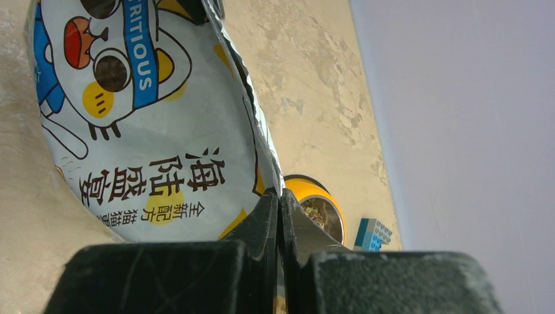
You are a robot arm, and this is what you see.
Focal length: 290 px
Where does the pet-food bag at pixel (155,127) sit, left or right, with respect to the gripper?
left
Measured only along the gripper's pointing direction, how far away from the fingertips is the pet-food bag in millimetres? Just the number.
59
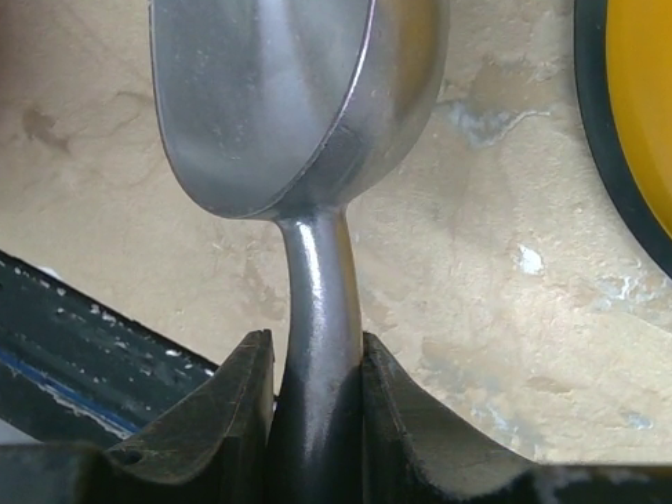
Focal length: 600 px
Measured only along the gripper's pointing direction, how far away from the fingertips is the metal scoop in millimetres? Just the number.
19
